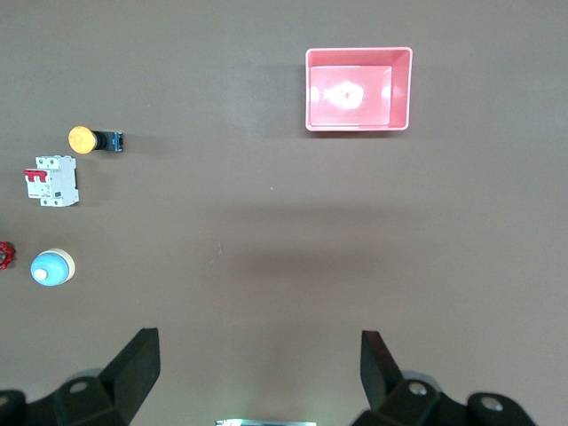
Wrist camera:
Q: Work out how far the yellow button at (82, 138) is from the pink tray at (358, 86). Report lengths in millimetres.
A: 414 mm.
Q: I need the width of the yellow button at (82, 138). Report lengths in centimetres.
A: 4.0 cm.
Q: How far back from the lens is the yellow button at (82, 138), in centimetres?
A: 48.2 cm.
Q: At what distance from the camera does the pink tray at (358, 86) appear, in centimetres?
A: 53.2 cm.
